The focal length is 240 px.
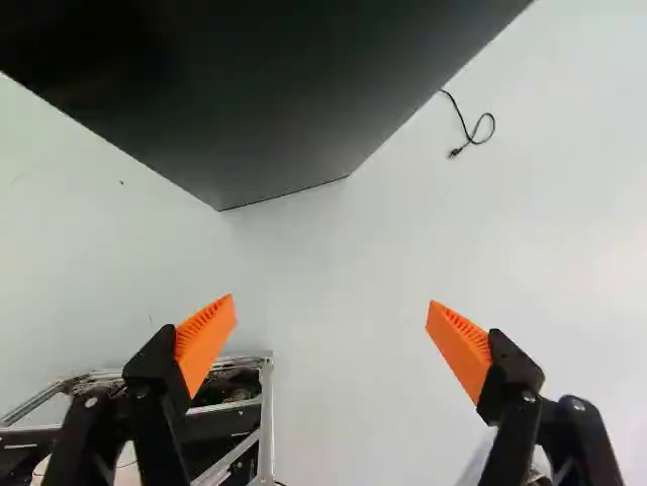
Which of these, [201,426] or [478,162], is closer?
[201,426]

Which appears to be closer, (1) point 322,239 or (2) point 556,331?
(1) point 322,239

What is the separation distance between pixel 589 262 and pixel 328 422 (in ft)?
4.696

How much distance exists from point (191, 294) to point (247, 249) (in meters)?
0.214

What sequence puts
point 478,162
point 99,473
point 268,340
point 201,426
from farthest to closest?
point 478,162 → point 268,340 → point 201,426 → point 99,473

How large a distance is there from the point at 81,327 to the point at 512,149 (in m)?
1.697

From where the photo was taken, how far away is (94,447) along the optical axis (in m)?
0.092

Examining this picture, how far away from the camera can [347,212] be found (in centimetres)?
89.3

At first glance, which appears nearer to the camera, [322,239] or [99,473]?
[99,473]

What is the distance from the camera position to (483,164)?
1.032m

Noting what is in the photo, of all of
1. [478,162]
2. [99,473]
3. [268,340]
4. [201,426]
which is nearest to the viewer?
[99,473]

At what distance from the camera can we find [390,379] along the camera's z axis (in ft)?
3.061

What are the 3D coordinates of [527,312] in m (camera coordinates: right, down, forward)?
(0.874, 0.263, 1.092)

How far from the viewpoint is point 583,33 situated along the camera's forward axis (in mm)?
1157

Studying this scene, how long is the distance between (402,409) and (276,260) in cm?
75.5

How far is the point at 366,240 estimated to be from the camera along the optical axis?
0.912 meters

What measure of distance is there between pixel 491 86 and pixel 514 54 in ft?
0.700

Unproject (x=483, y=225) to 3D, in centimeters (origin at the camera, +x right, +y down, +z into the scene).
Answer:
(64.0, -12.3, 103.6)

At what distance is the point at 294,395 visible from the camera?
2.758ft

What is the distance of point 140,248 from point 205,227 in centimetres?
19.0

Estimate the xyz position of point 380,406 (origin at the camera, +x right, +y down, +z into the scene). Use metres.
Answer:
(0.177, 0.580, 0.922)

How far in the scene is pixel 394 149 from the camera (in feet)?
3.090

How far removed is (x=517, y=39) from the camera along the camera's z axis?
3.482 ft
